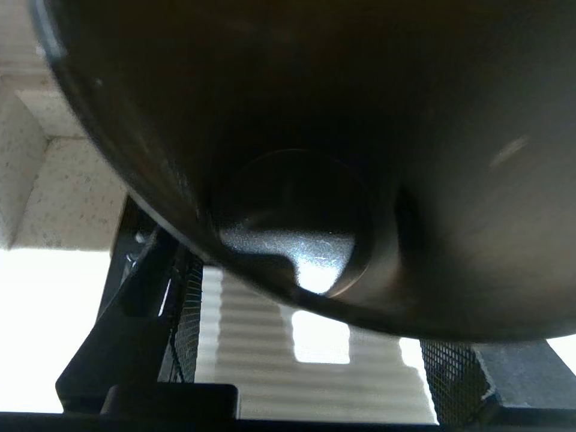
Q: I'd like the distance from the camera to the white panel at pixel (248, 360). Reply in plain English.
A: The range from the camera to the white panel at pixel (248, 360) is 7.0 inches.
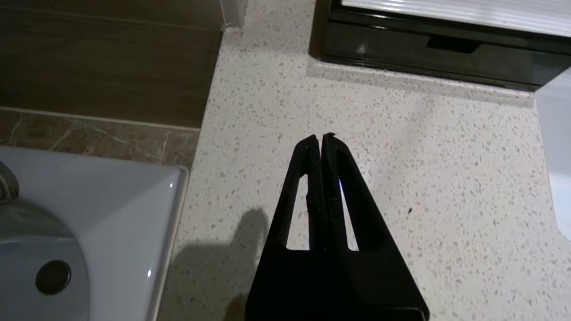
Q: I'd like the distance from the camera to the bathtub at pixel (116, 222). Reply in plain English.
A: The range from the camera to the bathtub at pixel (116, 222) is 19.3 inches.
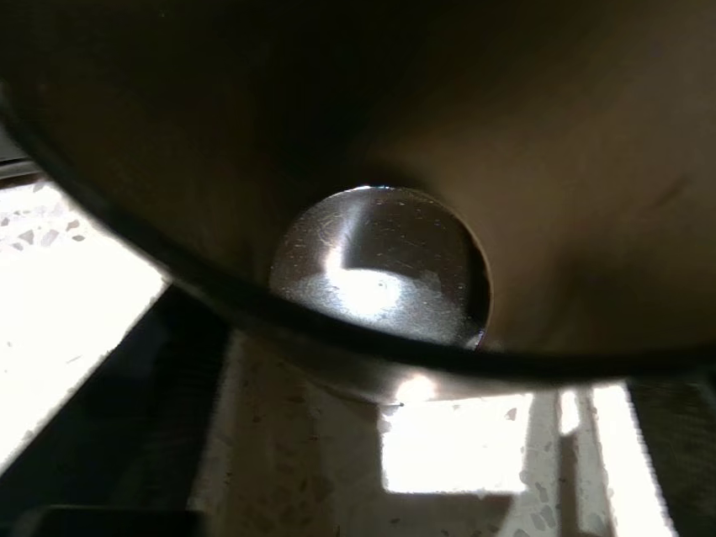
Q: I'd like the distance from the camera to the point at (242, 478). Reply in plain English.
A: The range from the camera to the point at (242, 478) is 5.0 inches.
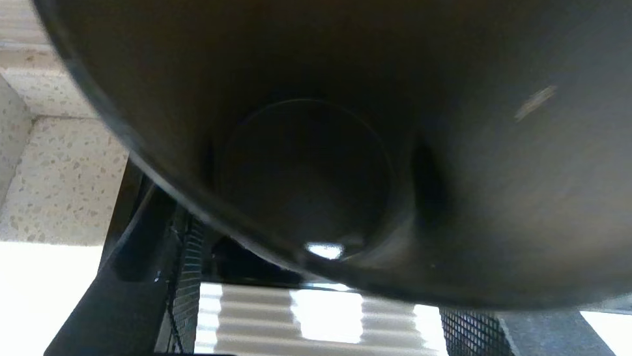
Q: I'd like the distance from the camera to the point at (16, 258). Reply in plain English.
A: The range from the camera to the point at (16, 258) is 7.8 inches.
